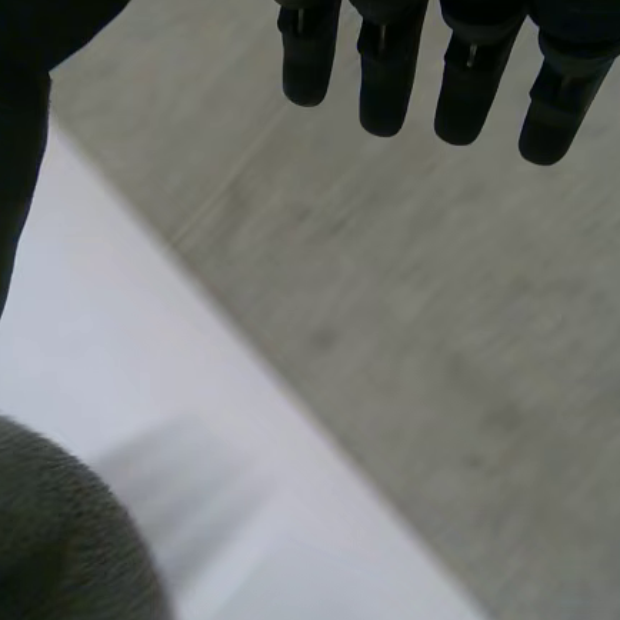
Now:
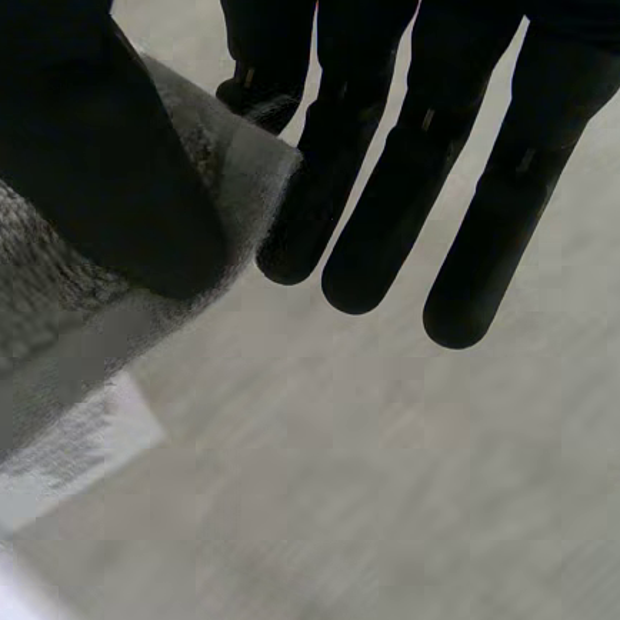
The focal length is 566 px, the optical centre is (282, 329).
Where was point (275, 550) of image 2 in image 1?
[479, 355]
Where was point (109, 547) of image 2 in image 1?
[324, 334]
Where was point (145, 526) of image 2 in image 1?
[357, 319]
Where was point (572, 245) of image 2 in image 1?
out of view
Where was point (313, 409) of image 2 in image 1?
[540, 223]
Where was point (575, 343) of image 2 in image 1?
out of view
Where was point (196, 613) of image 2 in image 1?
[397, 399]
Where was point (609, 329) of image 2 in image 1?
out of view
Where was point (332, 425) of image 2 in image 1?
[558, 241]
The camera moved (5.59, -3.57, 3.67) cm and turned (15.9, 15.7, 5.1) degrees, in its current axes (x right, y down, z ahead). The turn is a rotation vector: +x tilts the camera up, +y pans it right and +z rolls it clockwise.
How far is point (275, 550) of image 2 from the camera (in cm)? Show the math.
Match in image 1: (479, 355)
Lens distortion: small
With the camera's turn undone = (479, 355) rotated by (-15.9, -15.7, -5.1) degrees = (330, 502)
Disparity in x = 330 - 275 = 55 px
Pixels from centre = 330 - 282 = 48 px
Depth = (focal length * move right - pixels from centre * move ahead) / disparity = (566 * 5.59 - 48 * 3.67) / 55 = (3163.94 - 176.16) / 55 = 2987.78 / 55 = 54.3 cm
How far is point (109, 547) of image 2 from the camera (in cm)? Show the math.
Match in image 1: (324, 334)
Lens distortion: small
With the camera's turn undone = (324, 334) rotated by (-15.9, -15.7, -5.1) degrees = (173, 501)
Disparity in x = 173 - 109 = 64 px
Pixels from centre = 173 - 282 = -109 px
Depth = (focal length * move right - pixels from centre * move ahead) / disparity = (566 * 5.59 - (-109) * 3.67) / 64 = (3163.94 - (-400.03)) / 64 = 3563.97 / 64 = 55.7 cm
